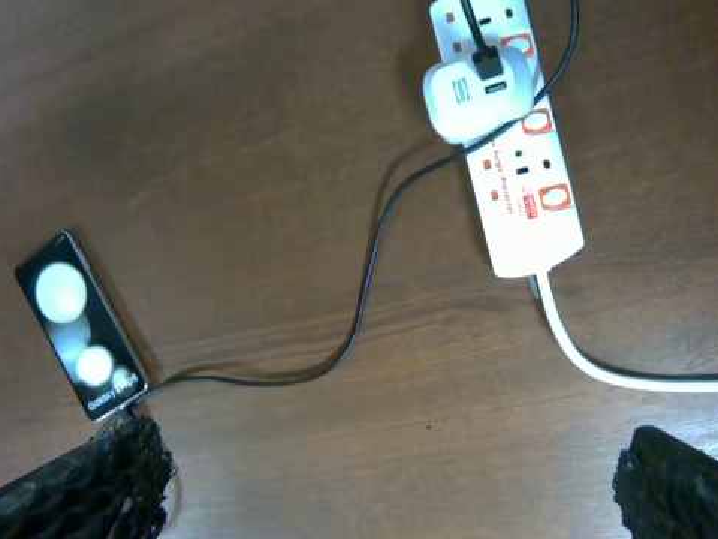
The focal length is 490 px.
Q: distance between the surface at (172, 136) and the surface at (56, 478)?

They're about 411 mm apart.

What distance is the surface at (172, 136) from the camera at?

I'd say 437 mm.

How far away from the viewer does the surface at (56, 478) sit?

Looks like 72 mm.

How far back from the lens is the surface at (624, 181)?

334 mm.

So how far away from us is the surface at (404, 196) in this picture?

It's 380 mm away.

